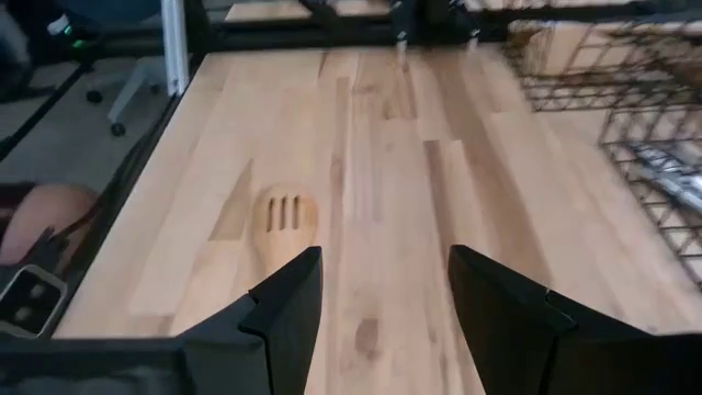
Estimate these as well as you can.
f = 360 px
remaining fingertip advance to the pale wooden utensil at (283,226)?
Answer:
20.8 centimetres.
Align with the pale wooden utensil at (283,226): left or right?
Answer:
From what I can see, left.
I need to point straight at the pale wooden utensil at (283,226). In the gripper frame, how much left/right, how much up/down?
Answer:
Shift 8.1 centimetres left and 8.8 centimetres down.
